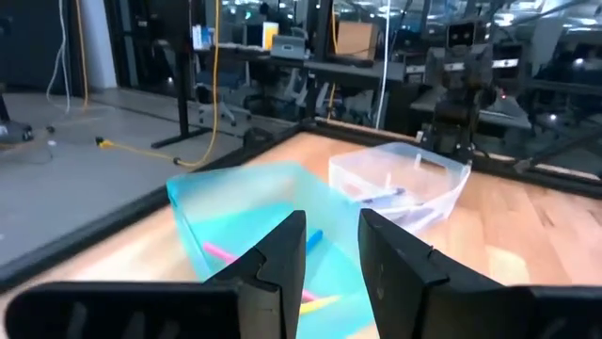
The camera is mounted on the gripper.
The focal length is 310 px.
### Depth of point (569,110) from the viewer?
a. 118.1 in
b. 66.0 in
a

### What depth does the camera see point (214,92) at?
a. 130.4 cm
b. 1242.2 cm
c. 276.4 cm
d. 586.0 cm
c

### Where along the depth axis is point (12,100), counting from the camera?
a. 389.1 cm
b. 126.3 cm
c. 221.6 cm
a

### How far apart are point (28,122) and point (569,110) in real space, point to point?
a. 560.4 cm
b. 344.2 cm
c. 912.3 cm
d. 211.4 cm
a

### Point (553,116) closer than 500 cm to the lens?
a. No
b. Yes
b

